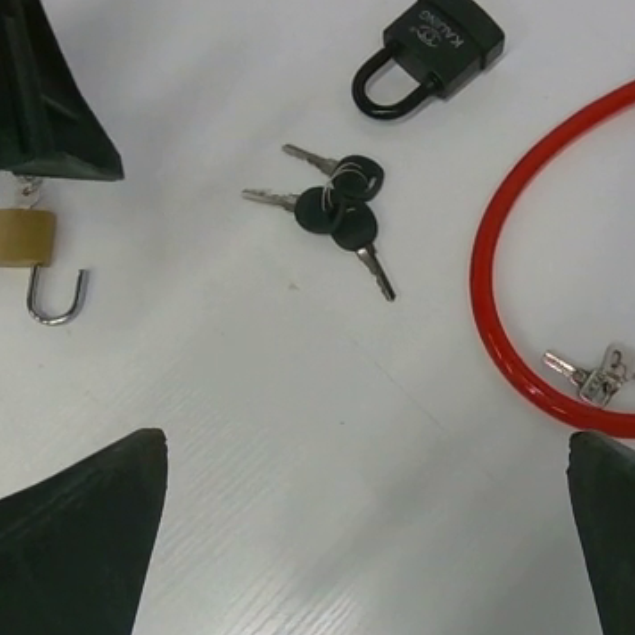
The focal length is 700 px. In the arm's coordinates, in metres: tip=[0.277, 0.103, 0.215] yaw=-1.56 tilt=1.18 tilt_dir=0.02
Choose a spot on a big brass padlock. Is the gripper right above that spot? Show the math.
Big brass padlock: pixel (16, 232)
Where the gripper would land: (386, 523)
Gap right in the image: about -0.202 m
Gap up in the image: about 0.156 m
Image right, in the arm's axes = (cos(yaw), sin(yaw)) = (cos(-1.56), sin(-1.56)) = (0.011, -1.000)
Image up, in the arm's axes = (-sin(yaw), cos(yaw)) = (1.000, 0.011)
Move = gap right * image right + gap up * image up = -0.202 * (0.011, -1.000) + 0.156 * (1.000, 0.011) = (0.154, 0.204) m
New position = tip + move = (0.277, 0.103) + (0.154, 0.204) = (0.431, 0.307) m
Length of the move = sqrt(0.154^2 + 0.204^2) = 0.256 m
Lined up (within 0.02 m)? 0.256 >= 0.02, so no
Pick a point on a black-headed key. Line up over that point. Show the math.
Black-headed key: pixel (357, 229)
Where the gripper would land: (386, 523)
Gap right in the image: about -0.014 m
Gap up in the image: about 0.157 m
Image right, in the arm's axes = (cos(yaw), sin(yaw)) = (cos(-1.56), sin(-1.56)) = (0.011, -1.000)
Image up, in the arm's axes = (-sin(yaw), cos(yaw)) = (1.000, 0.011)
Move = gap right * image right + gap up * image up = -0.014 * (0.011, -1.000) + 0.157 * (1.000, 0.011) = (0.157, 0.016) m
New position = tip + move = (0.277, 0.103) + (0.157, 0.016) = (0.434, 0.119) m
Length of the move = sqrt(0.157^2 + 0.016^2) = 0.158 m
Lined up to begin with (within 0.02 m)? 0.158 >= 0.02, so no
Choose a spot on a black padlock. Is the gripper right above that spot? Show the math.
Black padlock: pixel (445, 40)
Where the gripper would land: (386, 523)
Gap right in the image: about 0.037 m
Gap up in the image: about 0.264 m
Image right, in the arm's axes = (cos(yaw), sin(yaw)) = (cos(-1.56), sin(-1.56)) = (0.011, -1.000)
Image up, in the arm's axes = (-sin(yaw), cos(yaw)) = (1.000, 0.011)
Move = gap right * image right + gap up * image up = 0.037 * (0.011, -1.000) + 0.264 * (1.000, 0.011) = (0.264, -0.034) m
New position = tip + move = (0.277, 0.103) + (0.264, -0.034) = (0.541, 0.069) m
Length of the move = sqrt(0.264^2 + (-0.034)^2) = 0.266 m
Lined up (within 0.02 m)? 0.266 >= 0.02, so no
